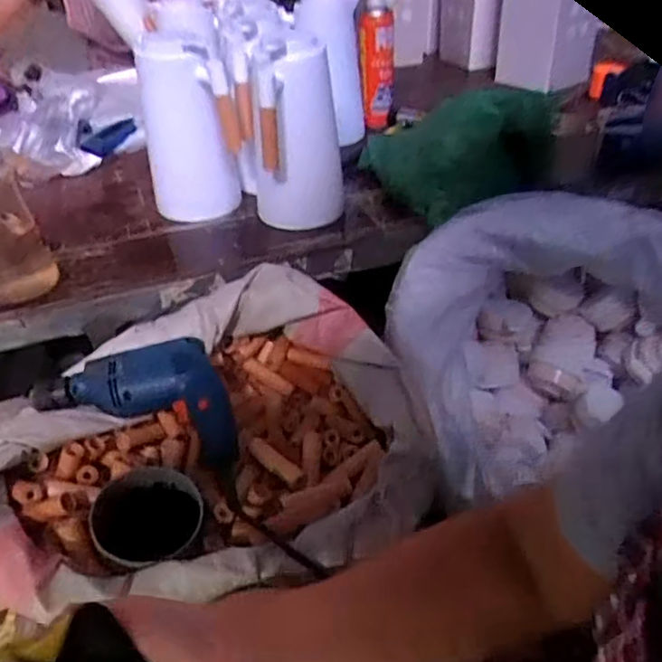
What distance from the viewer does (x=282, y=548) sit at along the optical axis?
570mm

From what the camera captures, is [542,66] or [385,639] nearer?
[385,639]

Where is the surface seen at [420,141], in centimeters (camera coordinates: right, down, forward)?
(14.5, -30.8, 100.0)

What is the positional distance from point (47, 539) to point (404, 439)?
36.9 cm

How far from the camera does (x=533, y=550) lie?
1.391 ft

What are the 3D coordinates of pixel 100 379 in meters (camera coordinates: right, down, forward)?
(-0.269, 0.057, 0.719)

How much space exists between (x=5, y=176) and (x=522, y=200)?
664 millimetres

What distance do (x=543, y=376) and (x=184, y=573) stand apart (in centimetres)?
54.8

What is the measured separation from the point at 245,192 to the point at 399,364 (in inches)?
19.20

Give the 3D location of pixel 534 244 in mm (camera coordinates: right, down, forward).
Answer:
(269, -114, 809)

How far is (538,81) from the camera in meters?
1.272

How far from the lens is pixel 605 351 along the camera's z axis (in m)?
0.885

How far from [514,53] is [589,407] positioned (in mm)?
711

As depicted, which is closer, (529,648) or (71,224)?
(529,648)

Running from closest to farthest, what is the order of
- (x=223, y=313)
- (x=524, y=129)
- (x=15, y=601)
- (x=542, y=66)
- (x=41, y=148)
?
(x=15, y=601)
(x=223, y=313)
(x=524, y=129)
(x=41, y=148)
(x=542, y=66)

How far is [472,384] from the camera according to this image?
2.632 ft

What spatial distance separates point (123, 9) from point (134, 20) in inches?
1.78

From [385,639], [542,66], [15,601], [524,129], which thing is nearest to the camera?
[385,639]

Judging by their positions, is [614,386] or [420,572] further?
[614,386]

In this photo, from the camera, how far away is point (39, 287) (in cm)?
81.4

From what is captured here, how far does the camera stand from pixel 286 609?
378 millimetres

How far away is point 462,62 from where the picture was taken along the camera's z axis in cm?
209.8

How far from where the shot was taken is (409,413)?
0.666 m
